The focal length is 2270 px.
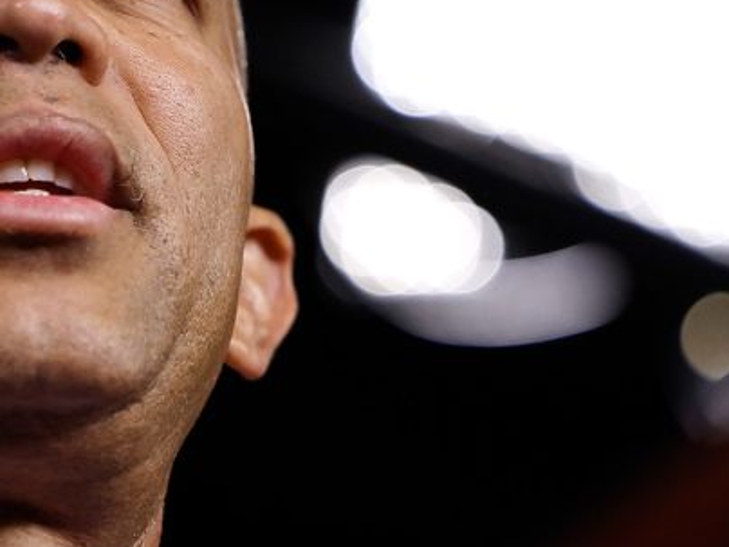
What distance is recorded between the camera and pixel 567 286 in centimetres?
292

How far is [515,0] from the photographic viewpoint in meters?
2.94

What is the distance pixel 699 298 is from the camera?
2841 millimetres

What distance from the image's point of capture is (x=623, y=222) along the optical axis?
8.81ft

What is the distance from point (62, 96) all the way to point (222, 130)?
16 cm

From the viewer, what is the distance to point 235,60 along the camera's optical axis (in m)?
1.77

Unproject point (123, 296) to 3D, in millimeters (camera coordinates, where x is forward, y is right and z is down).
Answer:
(1417, -150, 15)

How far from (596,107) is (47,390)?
1633 millimetres

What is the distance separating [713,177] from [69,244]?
1.58m

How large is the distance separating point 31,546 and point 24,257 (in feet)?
0.70

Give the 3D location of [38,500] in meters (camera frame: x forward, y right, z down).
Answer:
(1.47, -0.21, 0.15)

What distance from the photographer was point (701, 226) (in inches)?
110

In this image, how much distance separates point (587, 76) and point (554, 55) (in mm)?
50

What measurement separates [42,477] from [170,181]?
210mm

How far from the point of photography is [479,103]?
114 inches

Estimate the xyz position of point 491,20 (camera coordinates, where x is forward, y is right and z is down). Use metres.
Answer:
(2.89, 0.16, -0.32)

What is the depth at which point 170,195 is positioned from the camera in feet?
4.84

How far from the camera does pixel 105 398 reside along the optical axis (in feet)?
4.60
